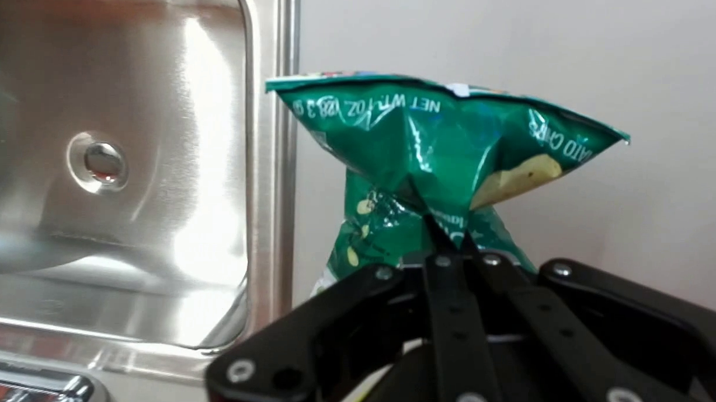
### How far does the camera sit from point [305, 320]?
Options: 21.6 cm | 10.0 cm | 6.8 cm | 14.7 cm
10.0 cm

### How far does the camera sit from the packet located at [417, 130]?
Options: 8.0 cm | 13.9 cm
13.9 cm

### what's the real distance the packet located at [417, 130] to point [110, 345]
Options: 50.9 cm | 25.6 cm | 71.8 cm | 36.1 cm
36.1 cm

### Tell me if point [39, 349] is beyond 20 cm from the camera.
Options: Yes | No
Yes

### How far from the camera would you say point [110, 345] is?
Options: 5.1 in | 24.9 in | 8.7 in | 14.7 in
14.7 in

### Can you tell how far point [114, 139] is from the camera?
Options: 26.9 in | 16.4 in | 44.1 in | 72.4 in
16.4 in

